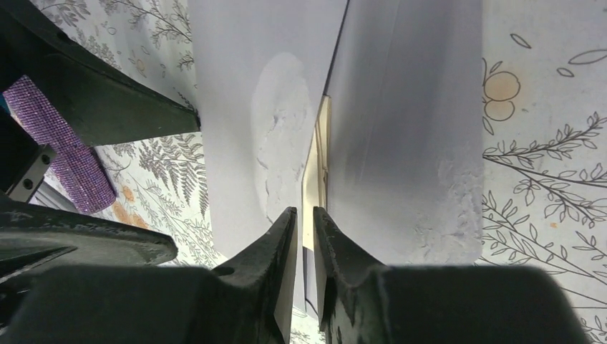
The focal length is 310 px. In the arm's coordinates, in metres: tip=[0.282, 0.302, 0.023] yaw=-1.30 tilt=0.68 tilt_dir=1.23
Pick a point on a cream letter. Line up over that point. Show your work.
Cream letter: pixel (316, 168)
Going straight down, the gripper lands at: (325, 195)
Gap right in the picture ~ -0.006 m
Gap up in the picture ~ 0.014 m
Picture right, in the arm's axes = (cos(yaw), sin(yaw)) = (cos(-1.30), sin(-1.30)) = (0.267, -0.964)
Picture up, in the arm's axes = (-sin(yaw), cos(yaw)) = (0.964, 0.267)
Move = gap right * picture right + gap up * picture up = -0.006 * (0.267, -0.964) + 0.014 * (0.964, 0.267) = (0.012, 0.010) m
Target = tip + move = (0.282, 0.302) + (0.012, 0.010) = (0.294, 0.312) m
Length of the move = sqrt(0.012**2 + 0.010**2) = 0.016 m
Lined up before moving (within 0.02 m)? 0.016 < 0.02, so yes
